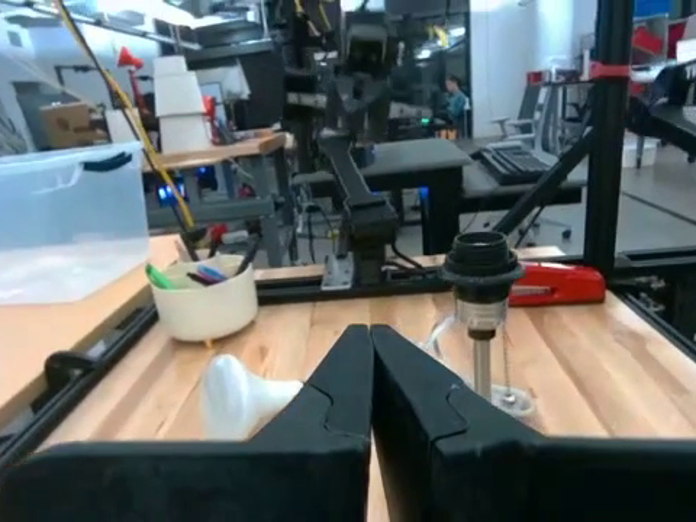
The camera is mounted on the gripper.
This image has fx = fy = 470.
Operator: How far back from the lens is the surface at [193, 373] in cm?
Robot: 60.9
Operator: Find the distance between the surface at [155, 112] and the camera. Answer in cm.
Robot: 234.8
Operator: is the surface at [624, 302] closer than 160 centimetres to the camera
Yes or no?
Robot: yes
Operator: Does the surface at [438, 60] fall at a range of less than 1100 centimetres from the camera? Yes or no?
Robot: yes
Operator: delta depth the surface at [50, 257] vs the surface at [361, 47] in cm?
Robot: 24.4
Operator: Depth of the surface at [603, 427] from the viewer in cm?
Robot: 45.3
